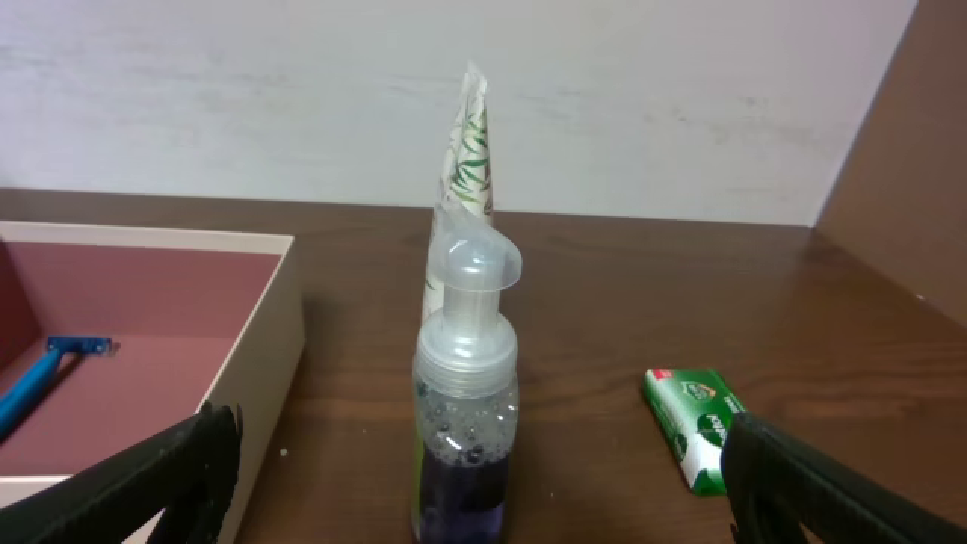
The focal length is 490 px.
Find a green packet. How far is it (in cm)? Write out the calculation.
Position in the image: (692, 401)
Endpoints: (666, 441), (741, 404)
Size in the image = sqrt((741 - 666)^2 + (441 - 404)^2) = 84 px
Real size: about 5.4 cm
Distance from the camera = focal length * real size / size in the image = 490 * 5.4 / 84 = 31.5 cm
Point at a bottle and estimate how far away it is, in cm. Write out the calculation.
Position in the image: (464, 361)
Endpoints: (414, 373), (516, 375)
Size in the image = sqrt((516 - 414)^2 + (375 - 373)^2) = 102 px
Real size: about 4.1 cm
Distance from the camera = focal length * real size / size in the image = 490 * 4.1 / 102 = 19.7 cm
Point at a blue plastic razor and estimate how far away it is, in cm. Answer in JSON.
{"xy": [24, 395], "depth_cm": 29.5}
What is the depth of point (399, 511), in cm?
26.6
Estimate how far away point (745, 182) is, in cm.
62.4
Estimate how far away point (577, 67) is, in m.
0.537
